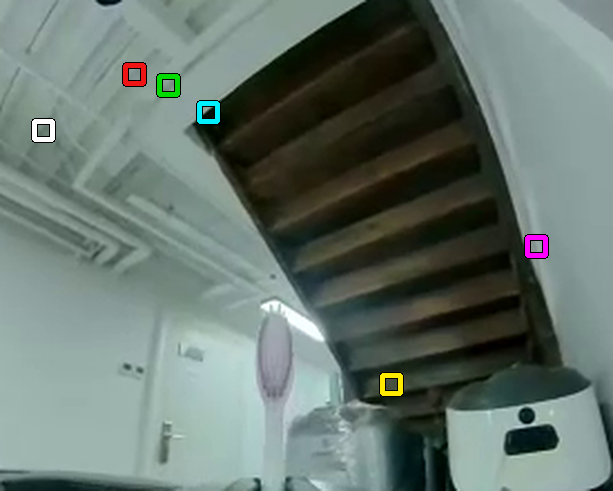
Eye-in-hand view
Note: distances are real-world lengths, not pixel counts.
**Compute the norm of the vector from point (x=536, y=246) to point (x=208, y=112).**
196 cm

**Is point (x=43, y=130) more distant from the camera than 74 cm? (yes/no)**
yes

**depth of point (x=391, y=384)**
215 cm

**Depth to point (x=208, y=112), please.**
185 cm

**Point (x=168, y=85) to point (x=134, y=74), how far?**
34 cm

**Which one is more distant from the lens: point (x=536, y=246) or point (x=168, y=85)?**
point (x=536, y=246)

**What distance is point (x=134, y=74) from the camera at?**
161 cm

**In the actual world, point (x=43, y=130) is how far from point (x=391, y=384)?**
278 cm

